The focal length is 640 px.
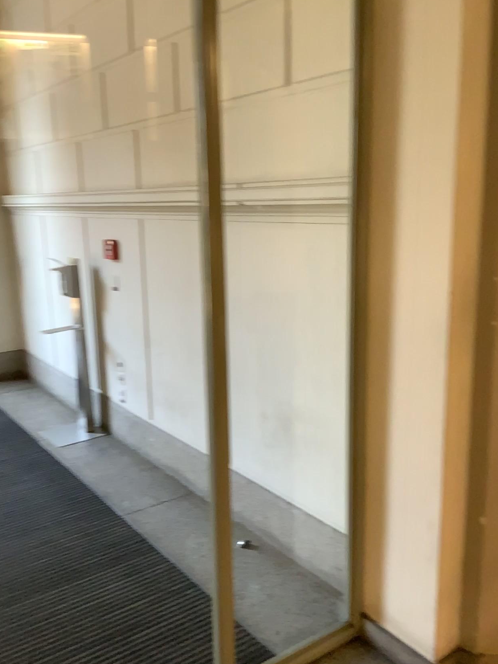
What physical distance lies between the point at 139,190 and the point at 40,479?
1936mm

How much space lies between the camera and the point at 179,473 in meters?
4.04

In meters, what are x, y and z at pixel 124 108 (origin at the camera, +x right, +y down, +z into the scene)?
(-0.75, -1.34, 3.80)

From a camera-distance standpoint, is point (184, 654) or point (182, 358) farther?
point (182, 358)

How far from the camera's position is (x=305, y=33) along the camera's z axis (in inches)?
103

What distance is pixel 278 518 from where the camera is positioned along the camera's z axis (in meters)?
3.17

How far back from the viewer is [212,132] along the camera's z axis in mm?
3114

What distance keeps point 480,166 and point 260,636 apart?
6.34 ft

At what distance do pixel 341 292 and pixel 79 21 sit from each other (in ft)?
10.4

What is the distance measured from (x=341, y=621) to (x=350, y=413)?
0.88 metres

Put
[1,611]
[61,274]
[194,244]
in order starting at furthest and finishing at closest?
[61,274]
[194,244]
[1,611]

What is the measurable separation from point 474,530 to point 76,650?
1618mm

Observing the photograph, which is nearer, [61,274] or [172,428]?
[172,428]

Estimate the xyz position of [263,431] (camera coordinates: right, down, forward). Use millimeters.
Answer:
(71, 493, 3196)

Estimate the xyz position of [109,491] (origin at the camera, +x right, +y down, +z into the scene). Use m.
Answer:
(-0.85, 0.98, 3.92)

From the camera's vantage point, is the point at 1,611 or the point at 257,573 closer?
the point at 1,611

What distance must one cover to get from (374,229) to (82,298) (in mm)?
2786

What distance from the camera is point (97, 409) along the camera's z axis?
4.84 metres

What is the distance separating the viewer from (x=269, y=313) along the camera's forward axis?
119 inches

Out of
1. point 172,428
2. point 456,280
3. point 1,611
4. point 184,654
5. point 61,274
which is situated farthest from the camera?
point 61,274

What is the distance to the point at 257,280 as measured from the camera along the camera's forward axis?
121 inches

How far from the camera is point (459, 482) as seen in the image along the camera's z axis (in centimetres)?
229

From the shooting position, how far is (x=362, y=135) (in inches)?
88.6
